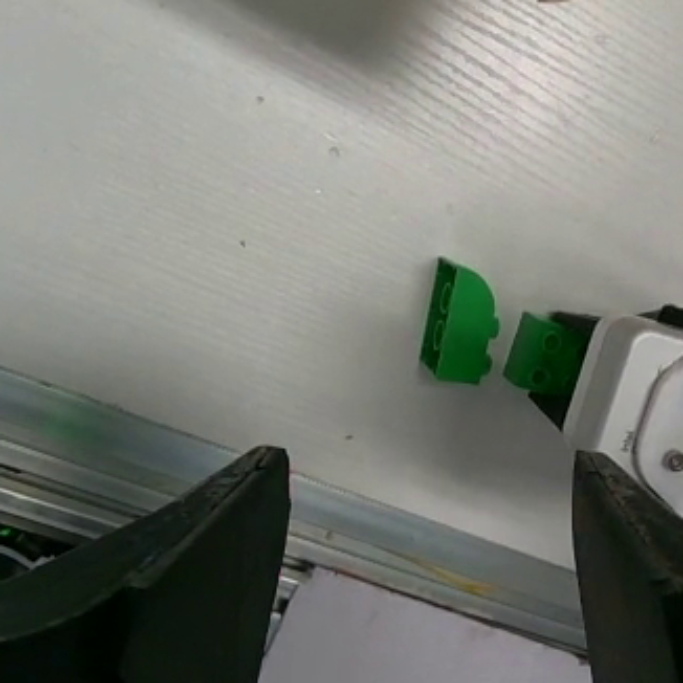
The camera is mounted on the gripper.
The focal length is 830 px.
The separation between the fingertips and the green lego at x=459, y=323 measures 18.7 cm.
